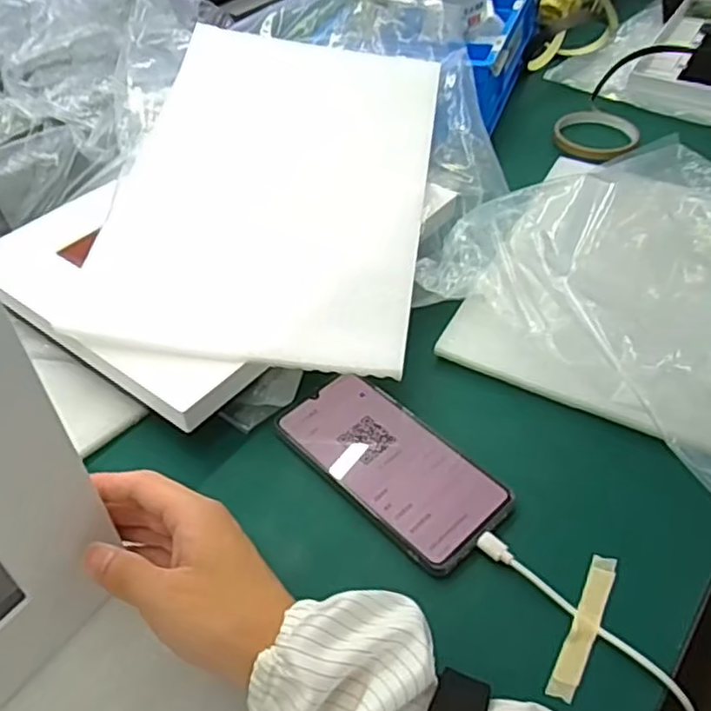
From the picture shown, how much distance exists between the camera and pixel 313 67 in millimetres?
628

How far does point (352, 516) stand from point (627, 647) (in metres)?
0.160

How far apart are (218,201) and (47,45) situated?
27.5cm

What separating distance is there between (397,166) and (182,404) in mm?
271

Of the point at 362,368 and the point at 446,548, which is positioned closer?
the point at 446,548

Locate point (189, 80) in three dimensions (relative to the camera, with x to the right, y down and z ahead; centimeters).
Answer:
(-14.2, -23.5, 59.4)

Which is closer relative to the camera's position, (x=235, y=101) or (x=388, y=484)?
(x=388, y=484)

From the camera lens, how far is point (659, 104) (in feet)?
2.408

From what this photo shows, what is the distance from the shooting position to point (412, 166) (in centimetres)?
56.2

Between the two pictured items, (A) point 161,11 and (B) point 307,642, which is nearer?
(B) point 307,642

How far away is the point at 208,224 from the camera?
1.704 ft

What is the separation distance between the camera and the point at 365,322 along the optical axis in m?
0.463

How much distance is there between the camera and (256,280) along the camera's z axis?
0.491m

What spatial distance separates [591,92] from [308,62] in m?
0.328

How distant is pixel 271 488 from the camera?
0.430m

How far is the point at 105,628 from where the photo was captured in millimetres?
360

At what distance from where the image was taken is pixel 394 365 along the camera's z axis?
17.17 inches

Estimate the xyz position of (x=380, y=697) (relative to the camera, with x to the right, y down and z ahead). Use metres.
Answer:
(0.009, 0.131, 0.267)

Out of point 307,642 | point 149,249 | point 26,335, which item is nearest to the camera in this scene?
point 307,642

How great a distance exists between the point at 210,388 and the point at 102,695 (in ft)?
0.569

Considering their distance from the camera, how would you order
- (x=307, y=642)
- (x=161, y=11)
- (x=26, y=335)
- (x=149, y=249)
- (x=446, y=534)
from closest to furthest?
1. (x=307, y=642)
2. (x=446, y=534)
3. (x=26, y=335)
4. (x=149, y=249)
5. (x=161, y=11)

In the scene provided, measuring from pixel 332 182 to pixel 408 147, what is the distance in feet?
0.247

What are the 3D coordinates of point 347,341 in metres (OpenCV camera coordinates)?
(-0.005, -0.009, 0.452)
